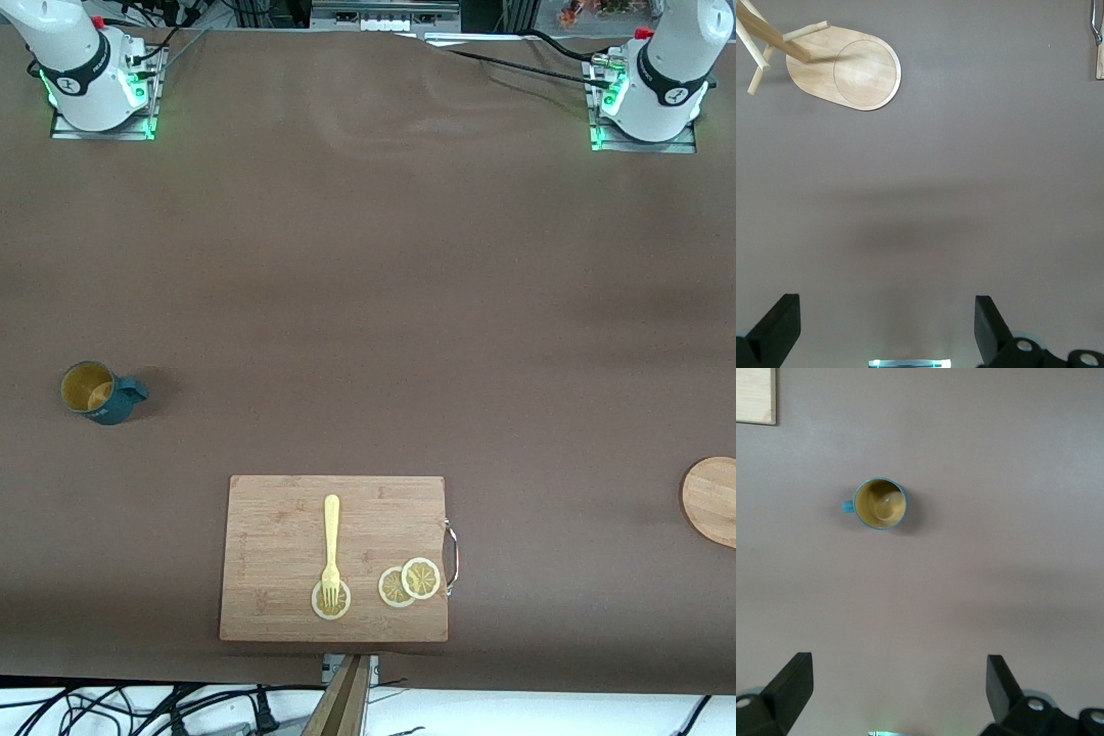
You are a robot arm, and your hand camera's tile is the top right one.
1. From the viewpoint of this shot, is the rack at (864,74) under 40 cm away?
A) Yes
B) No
B
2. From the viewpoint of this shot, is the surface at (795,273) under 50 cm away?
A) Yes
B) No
B
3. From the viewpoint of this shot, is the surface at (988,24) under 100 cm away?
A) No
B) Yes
B
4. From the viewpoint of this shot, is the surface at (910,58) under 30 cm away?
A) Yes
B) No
B
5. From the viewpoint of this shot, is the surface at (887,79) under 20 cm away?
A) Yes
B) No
B
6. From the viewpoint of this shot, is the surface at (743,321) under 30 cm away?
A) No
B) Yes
A
